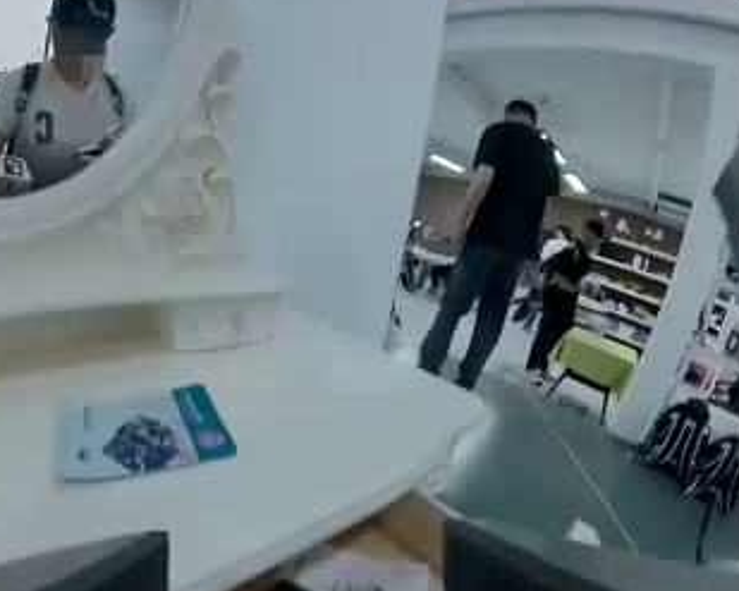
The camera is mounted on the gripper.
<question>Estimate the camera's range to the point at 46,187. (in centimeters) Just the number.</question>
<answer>34.4</answer>
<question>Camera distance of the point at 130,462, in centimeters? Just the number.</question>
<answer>22.4</answer>
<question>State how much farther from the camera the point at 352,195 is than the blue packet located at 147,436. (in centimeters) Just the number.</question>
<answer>54.1</answer>
